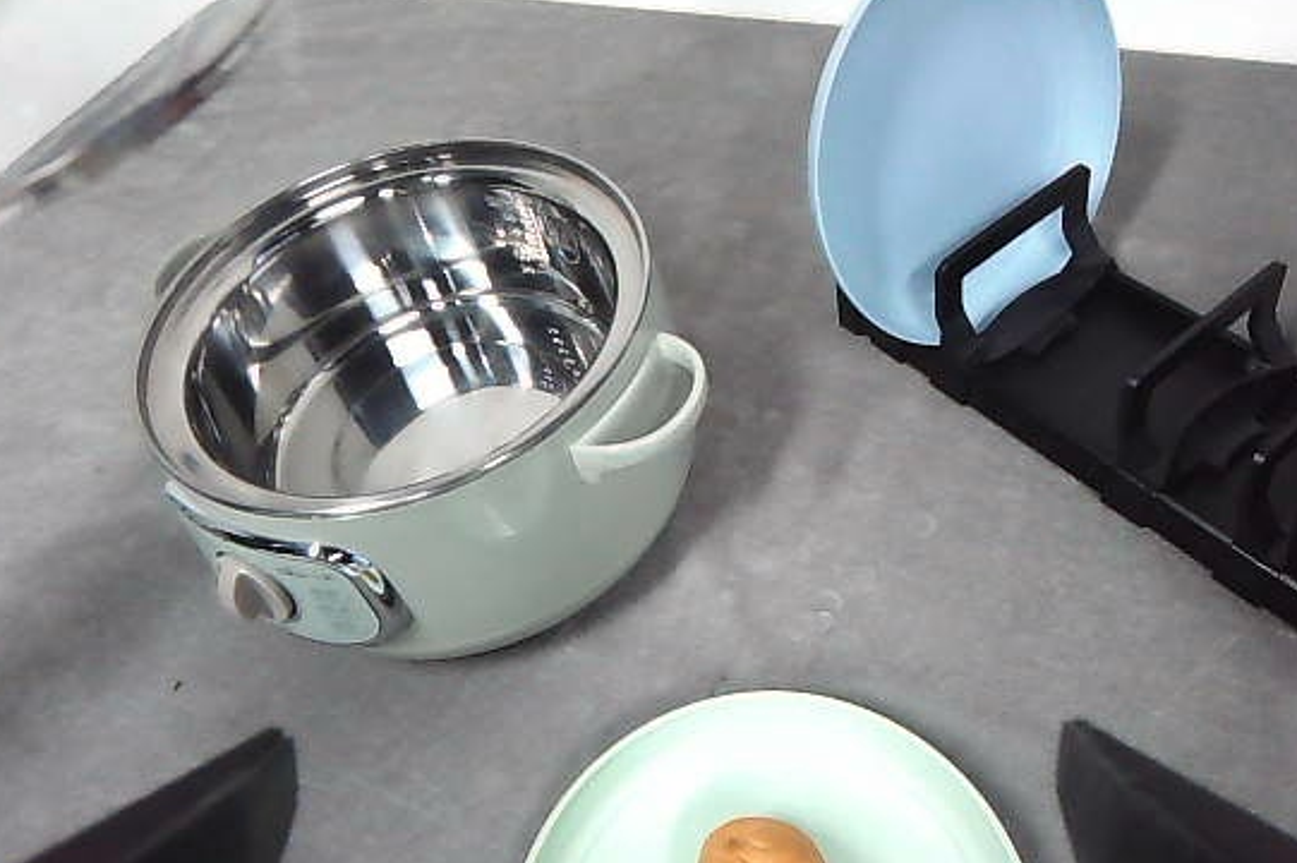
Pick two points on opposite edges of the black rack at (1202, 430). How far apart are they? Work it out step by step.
Real size ~ 12.8 cm
Opposite edges: (1122, 514), (1281, 283)
Size in the image = sqrt((1281 - 1122)**2 + (514 - 283)**2) = 280 px
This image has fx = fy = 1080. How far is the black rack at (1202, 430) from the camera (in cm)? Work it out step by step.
Depth = focal length * real size / size in the image = 1080 * 12.8 / 280 = 49.4 cm
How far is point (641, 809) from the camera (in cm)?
45.4
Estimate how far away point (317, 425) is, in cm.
55.9
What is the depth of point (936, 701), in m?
0.475
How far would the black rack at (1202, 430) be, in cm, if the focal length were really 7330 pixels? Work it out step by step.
Depth = focal length * real size / size in the image = 7330 * 12.8 / 280 = 335.1 cm
